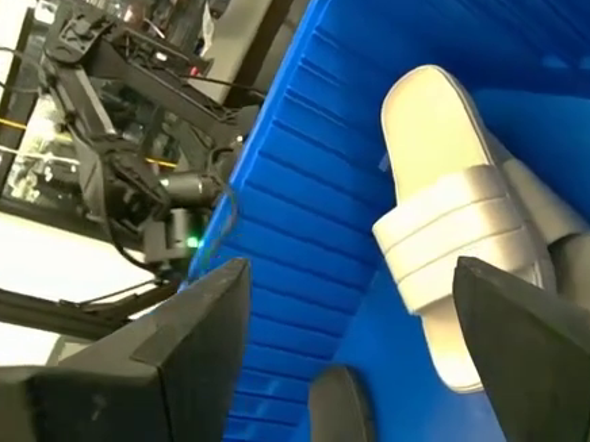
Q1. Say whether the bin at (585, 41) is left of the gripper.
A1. no

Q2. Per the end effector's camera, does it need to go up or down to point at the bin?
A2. up

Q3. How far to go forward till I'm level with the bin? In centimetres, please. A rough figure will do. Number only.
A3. 21

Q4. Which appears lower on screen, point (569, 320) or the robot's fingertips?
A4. point (569, 320)

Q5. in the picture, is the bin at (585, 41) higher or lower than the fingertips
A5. higher

